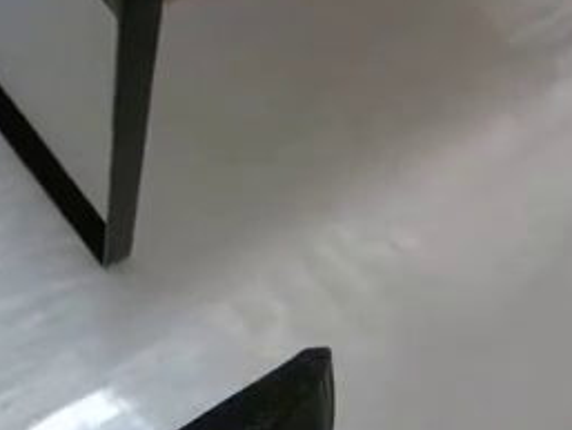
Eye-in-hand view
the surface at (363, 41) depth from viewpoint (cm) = 38
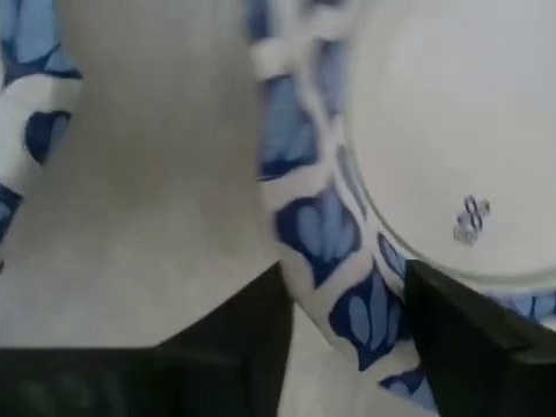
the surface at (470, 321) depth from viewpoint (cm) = 7
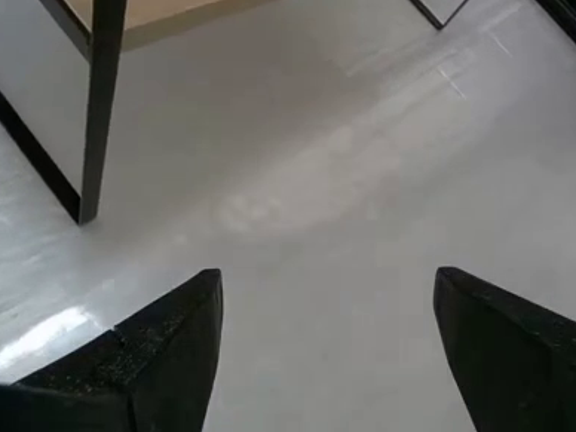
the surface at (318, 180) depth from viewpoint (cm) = 36
